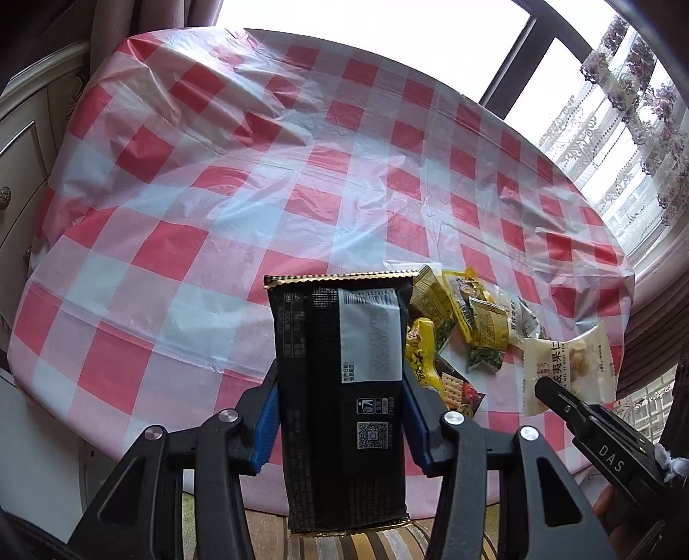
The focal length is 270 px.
How far back from the lens is the spot at (144,133)?
A) 193 millimetres
B) 384 millimetres
A
For this image, determine the depth of the spot at (373,190).
A) 228 millimetres
B) 455 millimetres
C) 162 millimetres
D) 322 millimetres
D
How much extra distance from the camera does the spot at (177,156) have compared with the spot at (177,368)?
A) 43 millimetres
B) 87 millimetres
B
Which sits closer to the camera, the spot at (274,511) or the spot at (368,377), in this frame?
A) the spot at (274,511)
B) the spot at (368,377)
B
How far is the spot at (144,133) located from the spot at (373,190)?
A) 294 millimetres
B) 626 millimetres
A
How far does the spot at (407,276) lie from the point of view of this shot?
A) 28 millimetres
B) 44 millimetres
C) 109 millimetres
D) 69 millimetres
C
